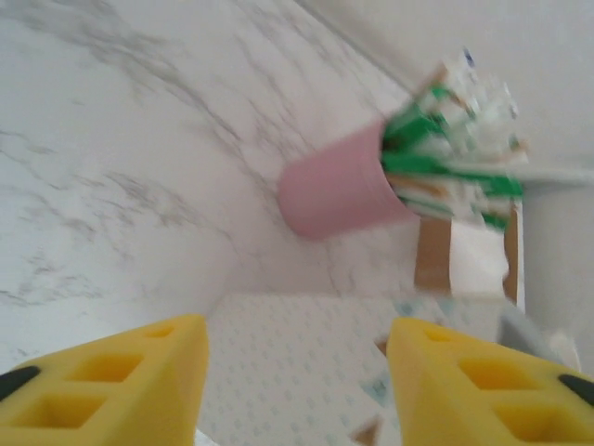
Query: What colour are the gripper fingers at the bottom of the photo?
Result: Yellow
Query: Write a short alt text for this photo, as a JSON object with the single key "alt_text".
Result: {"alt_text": "A blurry view past yellow gripper fingers of a pink cup filled with green and white stick-like items on a marble-patterned surface, beside a patterned box-like object."}
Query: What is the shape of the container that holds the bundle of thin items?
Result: It is roughly cylindrical, like a cup.
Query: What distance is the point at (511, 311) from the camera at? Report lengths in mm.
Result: 156 mm
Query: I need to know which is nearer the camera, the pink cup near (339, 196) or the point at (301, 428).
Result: The point at (301, 428)
